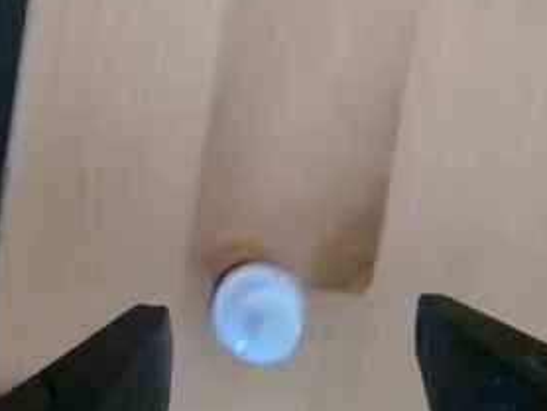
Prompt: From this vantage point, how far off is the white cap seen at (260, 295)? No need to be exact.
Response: approximately 12 centimeters

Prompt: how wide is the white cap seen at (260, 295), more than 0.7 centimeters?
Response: yes

